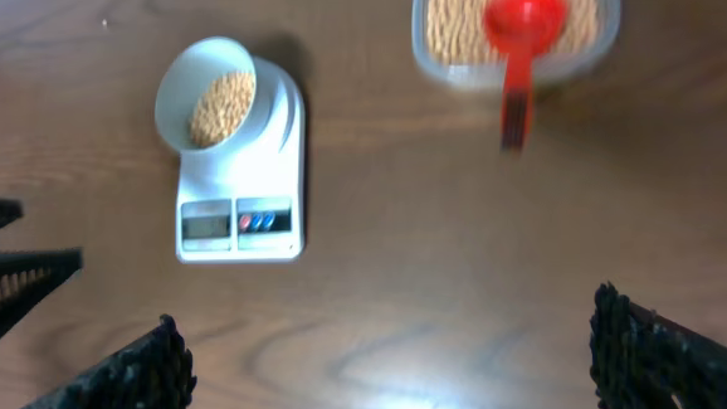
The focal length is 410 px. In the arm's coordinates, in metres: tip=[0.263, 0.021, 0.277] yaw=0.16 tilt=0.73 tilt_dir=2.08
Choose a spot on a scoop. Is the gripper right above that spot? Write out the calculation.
Scoop: at (527, 9)
Going straight down, the gripper lands at: (470, 313)
Offset right in the picture ≈ 0.064 m
Offset up in the picture ≈ 0.247 m
Picture right, in the arm's axes = (cos(yaw), sin(yaw)) = (cos(0.16), sin(0.16)) = (0.987, 0.159)
Picture up, in the arm's axes = (-sin(yaw), cos(yaw)) = (-0.159, 0.987)
Move = offset right × picture right + offset up × picture up = 0.064 × (0.987, 0.159) + 0.247 × (-0.159, 0.987) = (0.024, 0.254) m
New position = tip + move = (0.263, 0.021) + (0.024, 0.254) = (0.287, 0.275) m
Length of the move = √(0.024² + 0.254²) = 0.255 m
Lined up (within 0.02 m)? 0.255 ≥ 0.02, so no
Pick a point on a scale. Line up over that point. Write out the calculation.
Scale: at (240, 186)
Going straight down, the gripper lands at: (470, 313)
Offset right in the picture ≈ -0.232 m
Offset up in the picture ≈ 0.128 m
Picture right, in the arm's axes = (cos(yaw), sin(yaw)) = (cos(0.16), sin(0.16)) = (0.987, 0.159)
Picture up, in the arm's axes = (-sin(yaw), cos(yaw)) = (-0.159, 0.987)
Move = offset right × picture right + offset up × picture up = -0.232 × (0.987, 0.159) + 0.128 × (-0.159, 0.987) = (-0.249, 0.089) m
New position = tip + move = (0.263, 0.021) + (-0.249, 0.089) = (0.014, 0.110) m
Length of the move = √((-0.249)² + 0.089²) = 0.264 m
Lined up before the move (within 0.02 m)? 0.264 ≥ 0.02, so no
